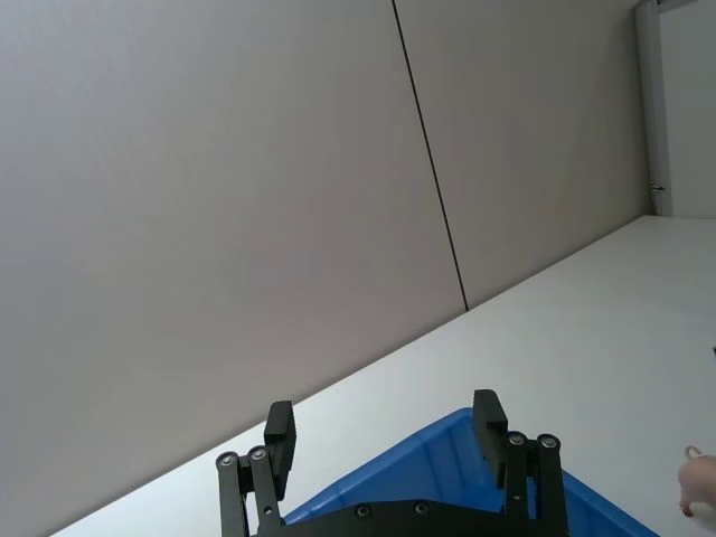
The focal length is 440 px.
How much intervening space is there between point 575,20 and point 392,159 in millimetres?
362

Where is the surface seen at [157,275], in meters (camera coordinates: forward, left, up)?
(0.448, 0.207, -0.014)

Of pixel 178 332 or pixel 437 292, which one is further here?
pixel 437 292

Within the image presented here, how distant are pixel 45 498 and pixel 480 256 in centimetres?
57.3

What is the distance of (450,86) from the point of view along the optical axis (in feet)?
1.858

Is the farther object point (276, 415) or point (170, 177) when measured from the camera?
point (170, 177)

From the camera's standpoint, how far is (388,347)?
1.942 feet

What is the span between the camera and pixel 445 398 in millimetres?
474

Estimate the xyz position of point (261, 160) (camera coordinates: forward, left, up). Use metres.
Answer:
(0.479, 0.107, 0.110)

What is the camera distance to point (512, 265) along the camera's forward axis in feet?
2.177

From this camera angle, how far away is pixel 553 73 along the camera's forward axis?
631 mm

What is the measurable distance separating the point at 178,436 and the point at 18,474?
0.139 metres

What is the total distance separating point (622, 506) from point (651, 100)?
63.5 cm

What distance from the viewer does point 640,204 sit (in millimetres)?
762

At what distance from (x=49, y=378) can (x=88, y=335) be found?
0.050 meters

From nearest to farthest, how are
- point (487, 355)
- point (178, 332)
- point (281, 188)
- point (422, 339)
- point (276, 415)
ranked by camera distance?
1. point (276, 415)
2. point (178, 332)
3. point (281, 188)
4. point (487, 355)
5. point (422, 339)

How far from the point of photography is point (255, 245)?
0.490 metres

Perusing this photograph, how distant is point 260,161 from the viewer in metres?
0.479

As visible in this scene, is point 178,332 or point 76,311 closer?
point 76,311

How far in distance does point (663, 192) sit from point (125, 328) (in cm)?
81.0

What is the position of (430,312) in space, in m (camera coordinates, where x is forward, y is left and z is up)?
(0.613, -0.098, -0.071)

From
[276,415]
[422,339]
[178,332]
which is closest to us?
[276,415]

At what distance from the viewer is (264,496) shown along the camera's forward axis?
0.133 metres
